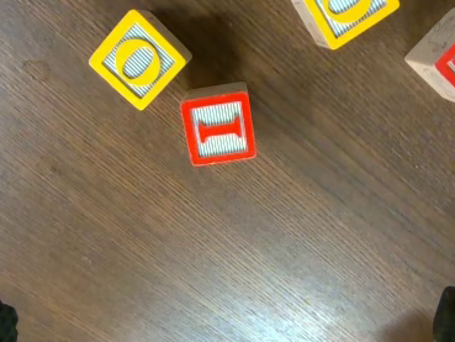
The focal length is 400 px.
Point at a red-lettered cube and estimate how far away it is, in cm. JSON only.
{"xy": [216, 105], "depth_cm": 17.1}
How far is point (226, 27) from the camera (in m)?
0.188
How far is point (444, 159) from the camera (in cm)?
20.5
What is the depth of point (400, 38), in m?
0.186
